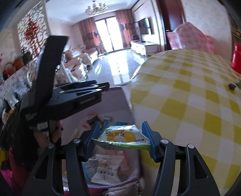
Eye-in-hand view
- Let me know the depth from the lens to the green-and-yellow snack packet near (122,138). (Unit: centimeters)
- 9 cm
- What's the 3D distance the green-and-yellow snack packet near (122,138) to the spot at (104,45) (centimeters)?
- 528 cm
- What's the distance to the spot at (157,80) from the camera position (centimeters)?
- 30 cm
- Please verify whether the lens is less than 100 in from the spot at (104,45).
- No
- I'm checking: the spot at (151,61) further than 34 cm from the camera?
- Yes
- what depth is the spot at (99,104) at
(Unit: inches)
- 15 in
